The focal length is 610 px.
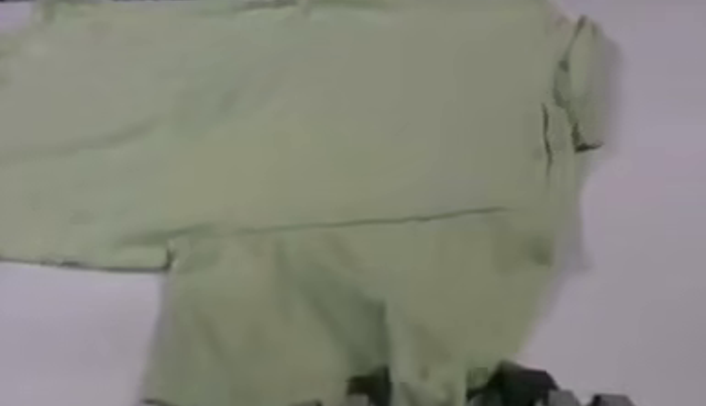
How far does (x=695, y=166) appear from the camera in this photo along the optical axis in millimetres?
363

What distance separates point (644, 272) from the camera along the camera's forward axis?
29.5cm

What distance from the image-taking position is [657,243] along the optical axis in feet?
1.022

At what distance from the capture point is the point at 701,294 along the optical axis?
0.277 meters

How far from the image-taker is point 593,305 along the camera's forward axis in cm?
28.2

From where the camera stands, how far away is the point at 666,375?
24.3cm

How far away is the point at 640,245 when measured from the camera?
1.023 feet

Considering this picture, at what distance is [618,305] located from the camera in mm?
279

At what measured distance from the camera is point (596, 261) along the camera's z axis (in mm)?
306
